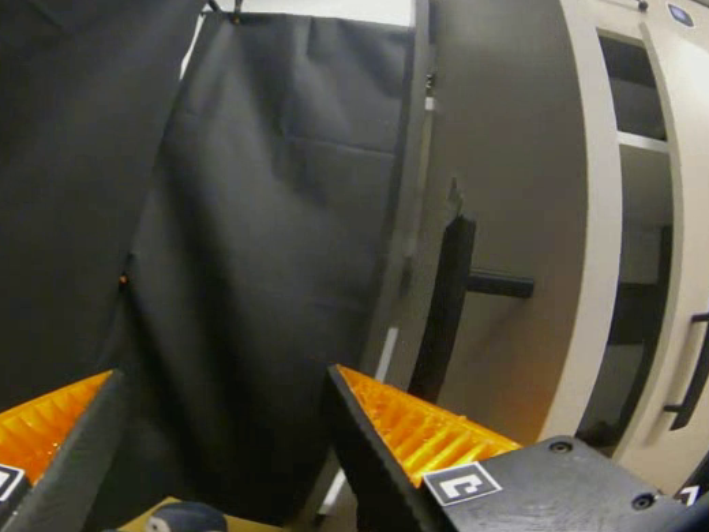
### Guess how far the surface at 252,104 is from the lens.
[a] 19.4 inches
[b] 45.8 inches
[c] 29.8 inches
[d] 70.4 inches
[c] 29.8 inches

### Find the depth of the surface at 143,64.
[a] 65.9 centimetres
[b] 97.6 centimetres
[a] 65.9 centimetres

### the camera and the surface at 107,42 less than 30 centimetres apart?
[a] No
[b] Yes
[a] No

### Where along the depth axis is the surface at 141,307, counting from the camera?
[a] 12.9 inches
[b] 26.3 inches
[b] 26.3 inches

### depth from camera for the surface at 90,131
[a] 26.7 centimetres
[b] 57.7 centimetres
[b] 57.7 centimetres

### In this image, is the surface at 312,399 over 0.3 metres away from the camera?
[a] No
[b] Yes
[b] Yes

